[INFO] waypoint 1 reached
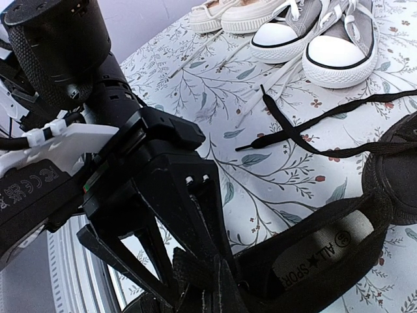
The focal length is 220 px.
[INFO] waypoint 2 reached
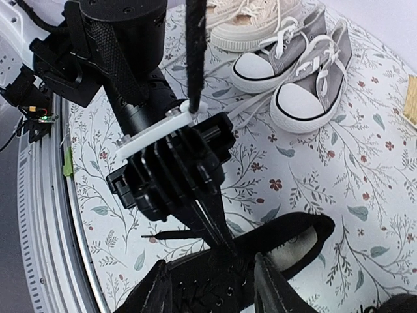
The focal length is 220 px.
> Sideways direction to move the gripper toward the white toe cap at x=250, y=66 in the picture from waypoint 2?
right
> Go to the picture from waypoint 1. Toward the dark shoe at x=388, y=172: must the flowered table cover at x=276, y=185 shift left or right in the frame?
right
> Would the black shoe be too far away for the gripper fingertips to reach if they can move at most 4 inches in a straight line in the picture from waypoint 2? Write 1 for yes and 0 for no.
1
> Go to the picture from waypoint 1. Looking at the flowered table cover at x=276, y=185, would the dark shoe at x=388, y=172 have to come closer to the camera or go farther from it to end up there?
farther
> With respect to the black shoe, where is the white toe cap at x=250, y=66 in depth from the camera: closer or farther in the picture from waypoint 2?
farther
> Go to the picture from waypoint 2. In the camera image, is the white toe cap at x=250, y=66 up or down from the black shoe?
up
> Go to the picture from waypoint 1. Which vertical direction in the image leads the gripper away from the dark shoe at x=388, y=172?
down
